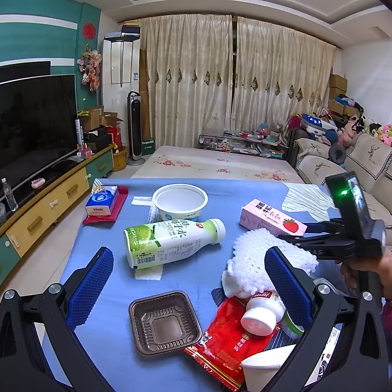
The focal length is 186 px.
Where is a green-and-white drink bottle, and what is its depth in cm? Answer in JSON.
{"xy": [170, 241], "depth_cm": 23.4}
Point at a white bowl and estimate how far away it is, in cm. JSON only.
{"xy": [180, 202], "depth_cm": 32.7}
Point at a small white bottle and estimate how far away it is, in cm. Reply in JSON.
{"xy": [263, 314], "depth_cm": 15.1}
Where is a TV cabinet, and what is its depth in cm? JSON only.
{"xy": [46, 211], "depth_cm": 111.9}
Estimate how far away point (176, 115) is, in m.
2.561
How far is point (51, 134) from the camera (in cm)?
131.2
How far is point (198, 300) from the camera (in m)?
0.211
